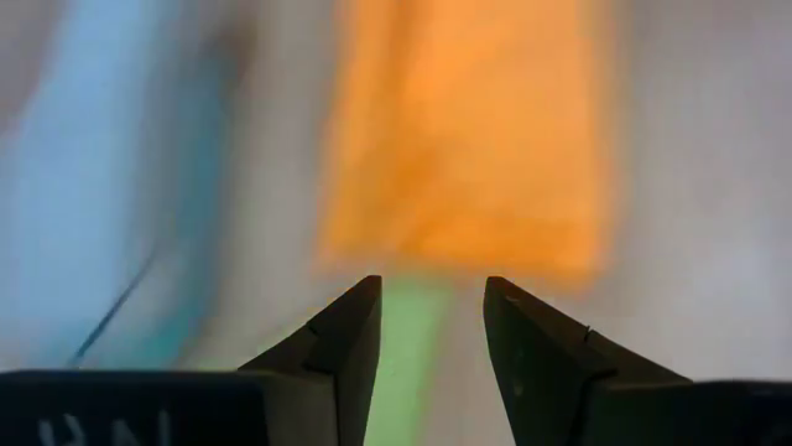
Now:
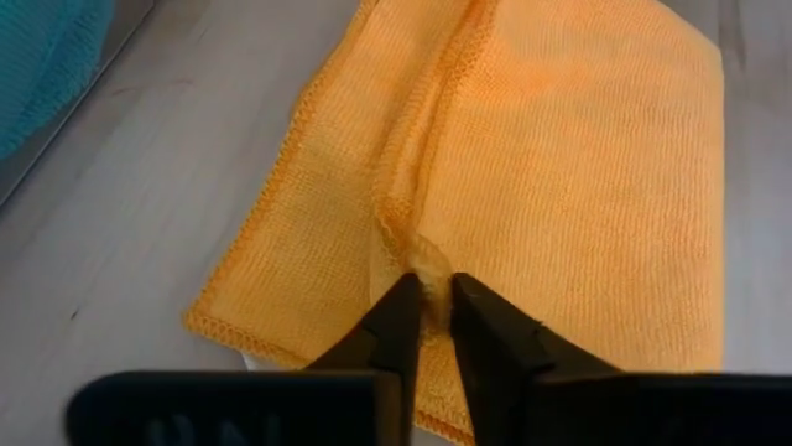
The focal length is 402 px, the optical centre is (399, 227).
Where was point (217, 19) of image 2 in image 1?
[272, 73]
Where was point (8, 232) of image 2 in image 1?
[232, 226]
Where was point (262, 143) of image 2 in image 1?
[325, 138]
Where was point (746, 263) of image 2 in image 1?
[658, 103]
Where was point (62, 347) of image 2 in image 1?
[278, 268]
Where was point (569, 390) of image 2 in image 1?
on the gripper
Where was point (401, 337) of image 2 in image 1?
on the gripper
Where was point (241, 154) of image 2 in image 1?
[317, 149]
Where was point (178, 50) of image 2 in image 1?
[261, 102]
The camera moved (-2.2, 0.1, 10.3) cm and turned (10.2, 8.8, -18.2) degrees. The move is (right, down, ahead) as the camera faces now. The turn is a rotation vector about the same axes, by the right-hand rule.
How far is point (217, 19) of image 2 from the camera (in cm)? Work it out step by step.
Same point in image 1: (272, 73)
Lens distortion: small
Corrected for the turn = (272, 73) rotated by (-10.2, -8.8, 18.2) degrees = (255, 103)
Disparity in y = 103 − 19 = 84 px
Pixels from centre = 103 − 227 = -124 px
Depth = (focal length × move down − pixels from centre × move ahead) ÷ disparity = (402 × 0.1 − (-124) × 10.3) ÷ 84 = (40.2 − (-1277.2)) ÷ 84 = 1317.4 ÷ 84 = 15.7 cm
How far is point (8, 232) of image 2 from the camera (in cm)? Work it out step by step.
Same point in image 1: (232, 226)
Lens distortion: small
Corrected for the turn = (232, 226) rotated by (-10.2, -8.8, 18.2) degrees = (152, 233)
Disparity in x = 152 − 8 = 144 px
Pixels from centre = 152 − 399 = -247 px
Depth = (focal length × move right − pixels from centre × move ahead) ÷ disparity = (402 × (-2.2) − (-247) × 10.3) ÷ 144 = (-884.4 − (-2544.1)) ÷ 144 = 1659.7 ÷ 144 = 11.5 cm
